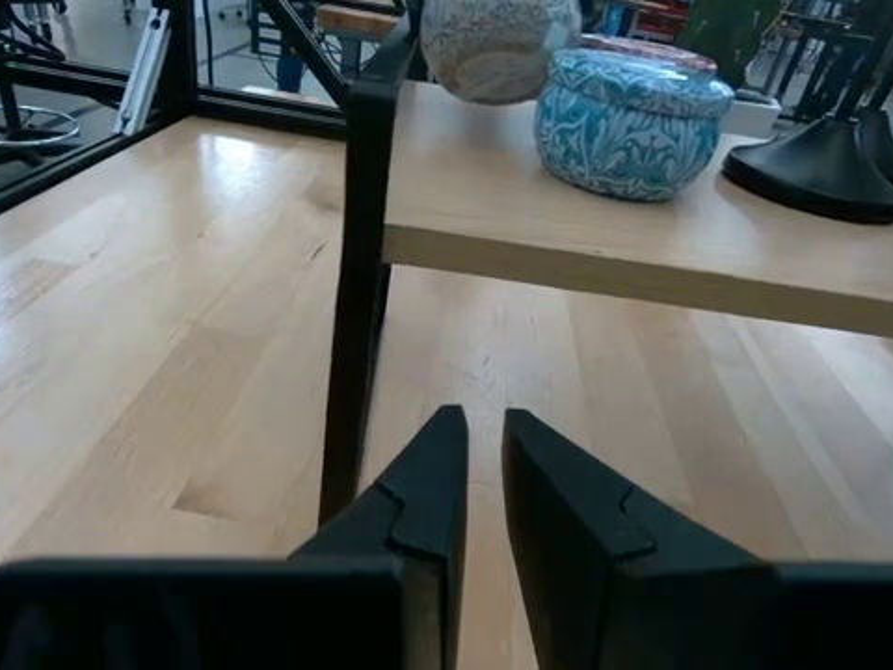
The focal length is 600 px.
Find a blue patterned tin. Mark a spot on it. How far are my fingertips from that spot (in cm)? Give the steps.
Where the fingertips would meet: pixel (492, 437), depth ≈ 10.9 cm
Blue patterned tin: pixel (631, 110), depth ≈ 18.4 cm
Forward = object depth - fingertip depth = 18.4 - 10.9 = 7.5 cm
Right of the fingertips ≈ 5.0 cm
Down from the fingertips ≈ -8.7 cm
Total distance = sqrt(forward^2 + right^2 + down^2) = sqrt(7.5^2 + 5.0^2 + (-8.7)^2) = 12.5 cm
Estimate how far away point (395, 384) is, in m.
0.33
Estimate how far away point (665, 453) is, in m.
0.32
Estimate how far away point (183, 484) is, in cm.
25.4
